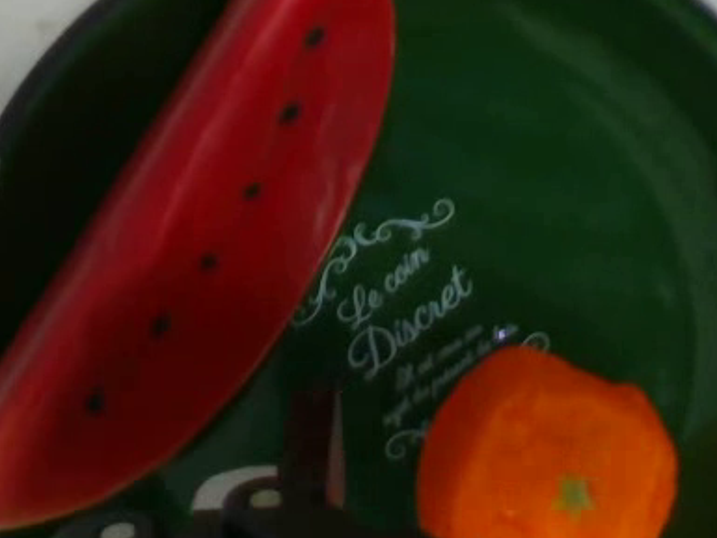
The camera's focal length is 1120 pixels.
**Question:** Point (628, 170) nearer to the lens than the orange at pixel (550, 468)?
**Answer:** nope

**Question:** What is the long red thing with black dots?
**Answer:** A toy watermelon slice

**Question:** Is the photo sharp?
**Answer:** No, it is somewhat soft and blurry, with dim lighting.

**Question:** Is the watermelon slice at pixel (189, 274) less than 10 centimeters away from where the picture was taken?
**Answer:** nope

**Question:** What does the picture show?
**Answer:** A fake-looking watermelon slice and an orange lie on a dark green surface with decorative white lettering, seen close up.

